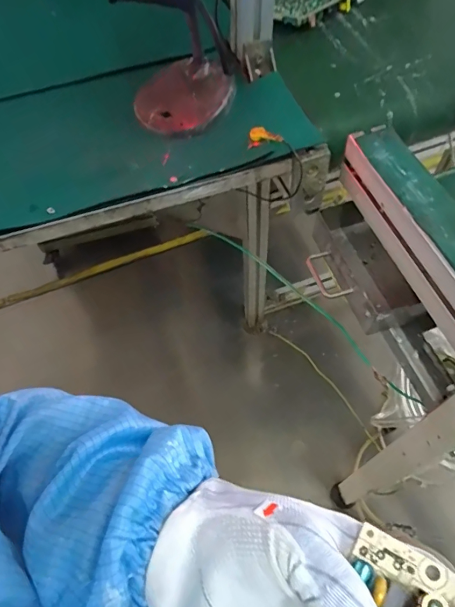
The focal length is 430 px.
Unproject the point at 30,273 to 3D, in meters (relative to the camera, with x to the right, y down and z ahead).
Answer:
(-0.599, -0.092, 1.305)

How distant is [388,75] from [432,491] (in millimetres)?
858

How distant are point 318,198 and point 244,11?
9.03 inches

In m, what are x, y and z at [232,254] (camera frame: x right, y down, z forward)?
(0.016, -0.154, 1.360)

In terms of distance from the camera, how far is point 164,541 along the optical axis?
0.680ft

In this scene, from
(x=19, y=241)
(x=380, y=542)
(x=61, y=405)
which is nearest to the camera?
(x=380, y=542)

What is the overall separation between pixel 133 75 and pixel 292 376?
0.793 m

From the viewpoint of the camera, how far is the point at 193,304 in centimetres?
141.2

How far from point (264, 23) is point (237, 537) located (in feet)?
1.751

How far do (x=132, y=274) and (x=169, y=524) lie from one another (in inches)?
46.94

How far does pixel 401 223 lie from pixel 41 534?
360 mm

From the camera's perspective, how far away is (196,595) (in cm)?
19.9

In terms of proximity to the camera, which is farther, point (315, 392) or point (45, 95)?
point (315, 392)

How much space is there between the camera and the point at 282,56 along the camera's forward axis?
53.6cm

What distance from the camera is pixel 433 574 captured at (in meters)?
0.194

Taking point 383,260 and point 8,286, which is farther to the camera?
point 8,286

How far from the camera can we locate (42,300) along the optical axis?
1300 mm

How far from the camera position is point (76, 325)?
1.355 meters

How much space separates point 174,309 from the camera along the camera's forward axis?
1412 millimetres

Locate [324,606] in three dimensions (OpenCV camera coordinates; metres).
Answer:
(0.038, 0.120, 0.170)

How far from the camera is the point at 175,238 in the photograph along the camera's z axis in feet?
4.409

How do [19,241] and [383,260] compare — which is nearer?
[19,241]

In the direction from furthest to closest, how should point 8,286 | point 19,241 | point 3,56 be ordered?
point 8,286 > point 3,56 > point 19,241
